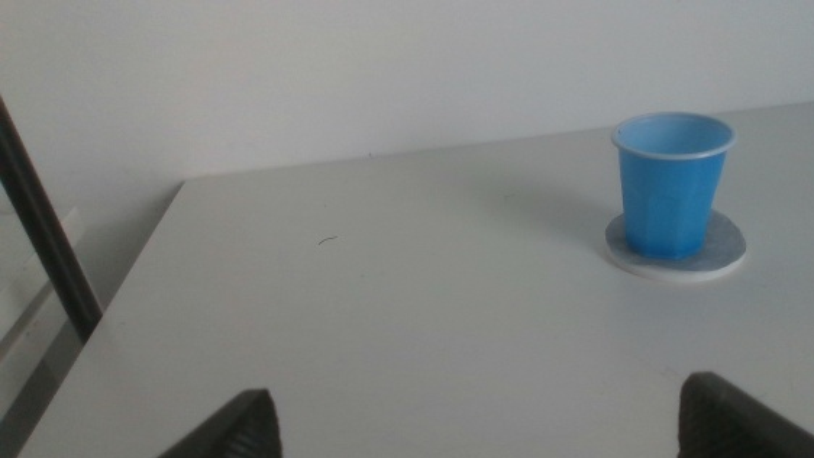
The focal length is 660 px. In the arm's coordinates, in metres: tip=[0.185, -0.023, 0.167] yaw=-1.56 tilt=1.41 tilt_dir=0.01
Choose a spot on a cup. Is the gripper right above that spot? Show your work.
Cup: at (669, 186)
Spot straight below the gripper: below the picture
Error right in the picture ≈ 0.121 m
Error up in the picture ≈ 0.281 m
Picture right, in the arm's axes = (cos(yaw), sin(yaw)) = (cos(-1.56), sin(-1.56)) = (0.011, -1.000)
Picture up, in the arm's axes = (-sin(yaw), cos(yaw)) = (1.000, 0.011)
Move = error right × picture right + error up × picture up = 0.121 × (0.011, -1.000) + 0.281 × (1.000, 0.011) = (0.282, -0.118) m
Goal = tip + move = (0.185, -0.023) + (0.282, -0.118) = (0.467, -0.141) m
Distance to move = √(0.282² + (-0.118)²) = 0.306 m
Lined up (within 0.02 m)? 0.306 ≥ 0.02, so no
